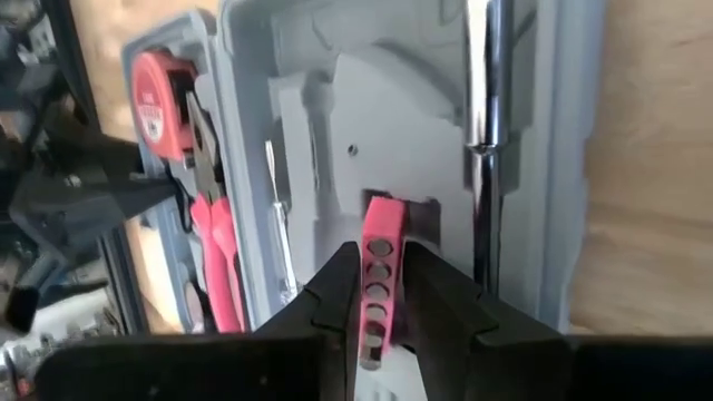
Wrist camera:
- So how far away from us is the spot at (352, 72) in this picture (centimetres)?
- Close to 11.1 cm.
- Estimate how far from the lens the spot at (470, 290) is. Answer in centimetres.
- Estimated at 7.5 cm.
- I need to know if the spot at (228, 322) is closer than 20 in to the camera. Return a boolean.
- true
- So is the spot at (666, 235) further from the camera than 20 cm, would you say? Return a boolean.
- false
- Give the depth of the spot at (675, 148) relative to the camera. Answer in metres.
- Around 0.071 m.
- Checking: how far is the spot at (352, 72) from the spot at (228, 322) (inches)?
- 6.5 in or so.
